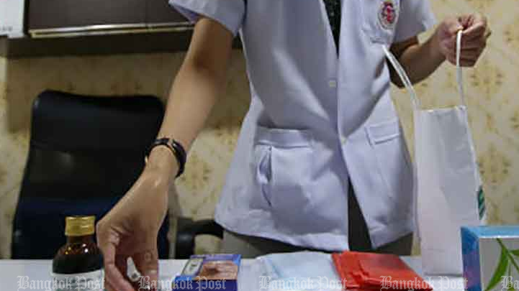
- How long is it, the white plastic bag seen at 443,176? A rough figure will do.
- 274 millimetres
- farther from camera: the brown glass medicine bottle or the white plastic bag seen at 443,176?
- the white plastic bag
